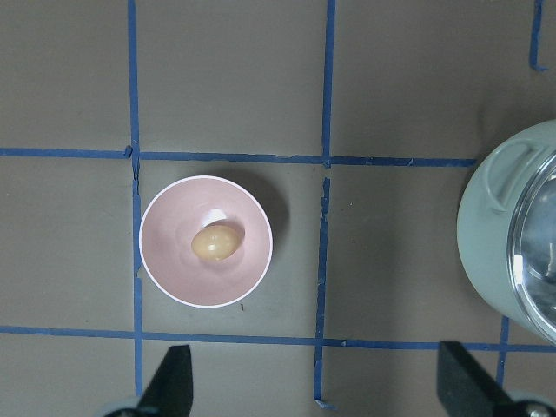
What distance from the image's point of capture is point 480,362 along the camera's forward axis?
1.728 feet

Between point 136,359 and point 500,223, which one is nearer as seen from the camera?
point 500,223

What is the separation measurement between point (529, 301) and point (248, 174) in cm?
33.4

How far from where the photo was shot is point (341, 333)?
0.53 meters

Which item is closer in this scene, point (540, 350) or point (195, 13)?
point (195, 13)

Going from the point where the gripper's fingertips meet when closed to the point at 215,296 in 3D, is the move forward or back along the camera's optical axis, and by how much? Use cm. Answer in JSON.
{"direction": "forward", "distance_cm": 32.7}

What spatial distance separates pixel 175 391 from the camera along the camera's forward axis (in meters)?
0.12

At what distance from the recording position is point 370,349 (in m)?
0.53

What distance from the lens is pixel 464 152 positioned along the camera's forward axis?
495 millimetres

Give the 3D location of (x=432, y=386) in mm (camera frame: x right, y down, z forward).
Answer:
(199, 237, 531)

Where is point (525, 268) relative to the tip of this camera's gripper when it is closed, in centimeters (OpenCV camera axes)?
(22.6, 0.0, 23.1)

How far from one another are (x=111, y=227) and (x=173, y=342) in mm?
172

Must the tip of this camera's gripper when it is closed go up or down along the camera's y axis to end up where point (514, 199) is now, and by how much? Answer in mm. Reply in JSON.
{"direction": "up", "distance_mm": 67}

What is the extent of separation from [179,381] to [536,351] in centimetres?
55.2

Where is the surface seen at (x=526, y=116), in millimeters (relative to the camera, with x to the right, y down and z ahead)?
(298, -111, 488)

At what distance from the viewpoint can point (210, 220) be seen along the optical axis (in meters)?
0.51

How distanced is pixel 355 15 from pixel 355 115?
118mm

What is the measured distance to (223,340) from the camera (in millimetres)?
531

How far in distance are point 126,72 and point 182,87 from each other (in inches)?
2.78

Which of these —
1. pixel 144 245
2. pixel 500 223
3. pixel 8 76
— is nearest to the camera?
pixel 500 223

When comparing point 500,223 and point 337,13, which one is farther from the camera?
point 337,13

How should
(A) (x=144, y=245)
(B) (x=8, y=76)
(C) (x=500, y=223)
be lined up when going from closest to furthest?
1. (C) (x=500, y=223)
2. (A) (x=144, y=245)
3. (B) (x=8, y=76)

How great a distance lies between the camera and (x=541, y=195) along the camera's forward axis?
0.40 meters

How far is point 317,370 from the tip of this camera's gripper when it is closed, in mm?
405

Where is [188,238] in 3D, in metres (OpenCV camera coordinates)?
(-0.118, 0.039, 0.511)

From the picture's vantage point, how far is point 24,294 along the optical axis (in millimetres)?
531

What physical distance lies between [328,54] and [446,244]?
27.9 centimetres
